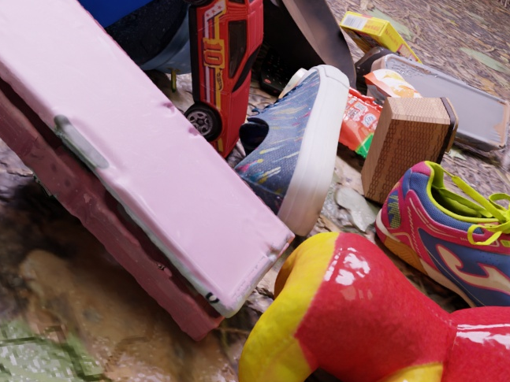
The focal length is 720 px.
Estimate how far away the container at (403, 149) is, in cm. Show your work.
Edges: (415, 98), (380, 204)
Real size across the line of sight ≈ 10.7 cm
Size in the image = sqrt((415 - 380)^2 + (204 - 98)^2) = 112 px
Distance = focal length * real size / size in the image = 720 * 10.7 / 112 = 68.8 cm
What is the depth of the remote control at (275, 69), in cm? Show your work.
Edges: (261, 50), (294, 72)
Real size across the line of sight ≈ 4.6 cm
Size in the image = sqrt((294 - 261)^2 + (72 - 50)^2) = 40 px
Distance = focal length * real size / size in the image = 720 * 4.6 / 40 = 82.8 cm
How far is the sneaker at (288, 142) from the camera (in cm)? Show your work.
Edges: (329, 65), (296, 236)
Real size across the line of sight ≈ 15.0 cm
Size in the image = sqrt((329 - 296)^2 + (236 - 65)^2) = 174 px
Distance = focal length * real size / size in the image = 720 * 15.0 / 174 = 62.1 cm
